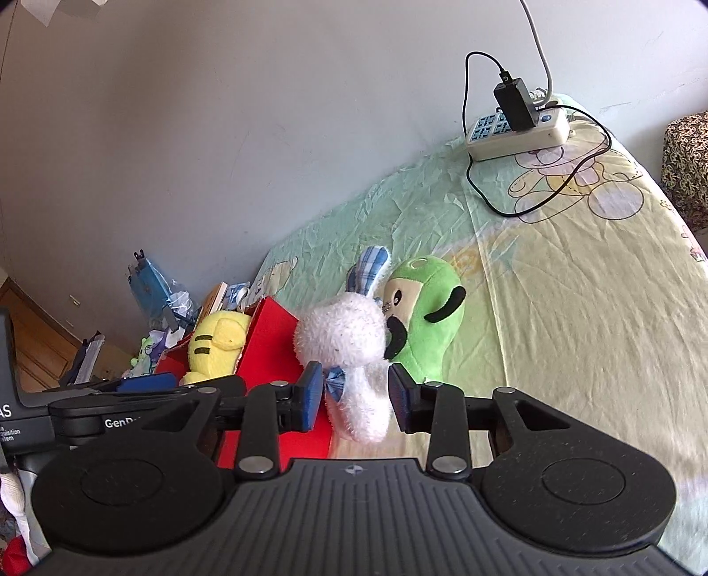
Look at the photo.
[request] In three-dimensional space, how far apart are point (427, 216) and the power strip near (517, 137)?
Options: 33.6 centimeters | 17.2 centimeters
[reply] 17.2 centimeters
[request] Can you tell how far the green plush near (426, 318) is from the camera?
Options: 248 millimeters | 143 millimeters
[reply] 248 millimeters
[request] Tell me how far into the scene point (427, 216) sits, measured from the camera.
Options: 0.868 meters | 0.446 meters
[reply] 0.446 meters
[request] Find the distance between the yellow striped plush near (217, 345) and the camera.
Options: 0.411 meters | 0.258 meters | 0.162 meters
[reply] 0.258 meters
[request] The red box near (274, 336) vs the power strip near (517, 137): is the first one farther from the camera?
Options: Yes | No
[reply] No
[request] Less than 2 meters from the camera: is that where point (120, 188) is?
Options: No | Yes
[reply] Yes
